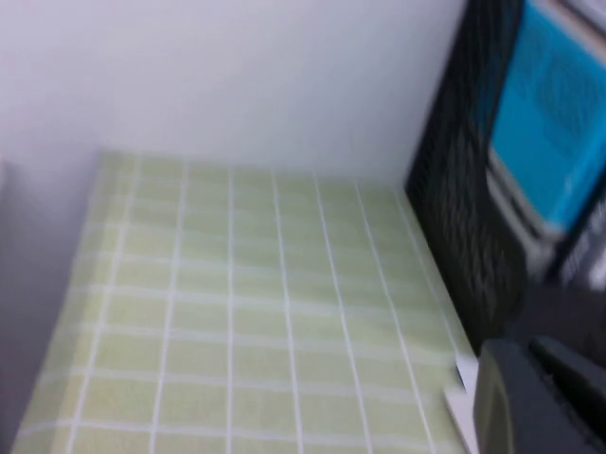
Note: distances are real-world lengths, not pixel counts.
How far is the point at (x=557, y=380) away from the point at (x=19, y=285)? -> 76.3 cm.
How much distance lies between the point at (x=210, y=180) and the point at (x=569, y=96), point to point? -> 35.5 cm.
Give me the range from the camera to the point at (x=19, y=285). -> 74.0 cm.
